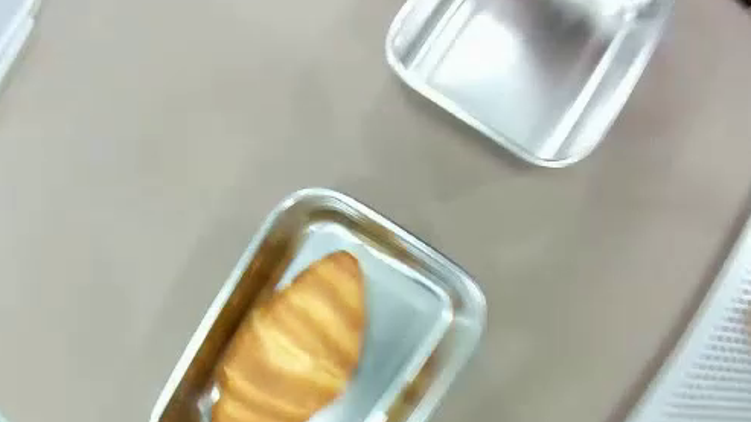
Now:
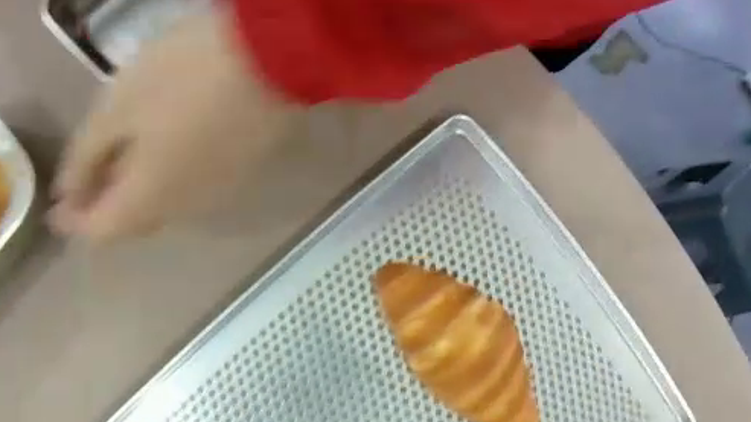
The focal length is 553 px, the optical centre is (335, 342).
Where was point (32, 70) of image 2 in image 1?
[347, 135]
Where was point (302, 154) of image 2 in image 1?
[685, 201]
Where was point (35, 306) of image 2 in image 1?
[448, 417]
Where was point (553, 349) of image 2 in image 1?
out of view
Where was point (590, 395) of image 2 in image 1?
out of view
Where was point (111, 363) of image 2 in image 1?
out of view
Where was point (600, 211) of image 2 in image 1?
out of view
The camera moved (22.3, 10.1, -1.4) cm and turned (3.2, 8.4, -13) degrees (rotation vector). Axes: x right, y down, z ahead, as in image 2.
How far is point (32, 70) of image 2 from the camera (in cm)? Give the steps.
Same point in image 1: (347, 135)
Lens distortion: too large to triangulate
Depth by eye ≈ 34.9 cm
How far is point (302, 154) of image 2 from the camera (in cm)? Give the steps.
Same point in image 1: (685, 201)
Lens distortion: too large to triangulate
Depth by eye ≈ 36.0 cm
